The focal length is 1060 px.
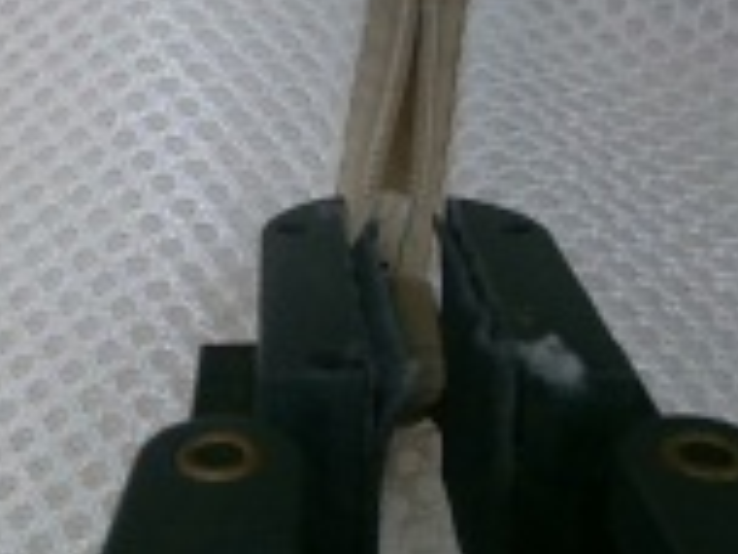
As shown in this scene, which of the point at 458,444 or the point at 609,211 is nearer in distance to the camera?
the point at 458,444

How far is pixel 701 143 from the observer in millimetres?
136

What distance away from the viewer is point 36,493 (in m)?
0.122

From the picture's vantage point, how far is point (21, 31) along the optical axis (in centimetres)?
13.9

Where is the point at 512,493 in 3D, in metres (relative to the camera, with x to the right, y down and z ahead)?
(0.010, 0.015, 0.074)

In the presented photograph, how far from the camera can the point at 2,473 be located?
0.123 m

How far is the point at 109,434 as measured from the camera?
0.124 meters

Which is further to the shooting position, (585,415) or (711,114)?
(711,114)

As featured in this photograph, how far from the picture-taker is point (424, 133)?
0.441 ft

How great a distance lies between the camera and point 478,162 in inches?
5.24

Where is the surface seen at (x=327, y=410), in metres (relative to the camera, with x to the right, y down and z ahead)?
(-0.003, 0.009, 0.072)

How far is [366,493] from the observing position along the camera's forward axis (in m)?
0.074

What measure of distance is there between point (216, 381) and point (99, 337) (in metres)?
0.053

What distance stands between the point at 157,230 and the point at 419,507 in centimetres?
5.0

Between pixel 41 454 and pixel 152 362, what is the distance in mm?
17

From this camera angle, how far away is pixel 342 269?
8.4 centimetres

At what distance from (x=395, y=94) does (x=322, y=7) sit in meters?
0.017

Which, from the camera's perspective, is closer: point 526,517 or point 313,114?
point 526,517

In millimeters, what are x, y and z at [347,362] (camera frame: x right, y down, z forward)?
(-2, 6, 73)

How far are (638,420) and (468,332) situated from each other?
0.054ft
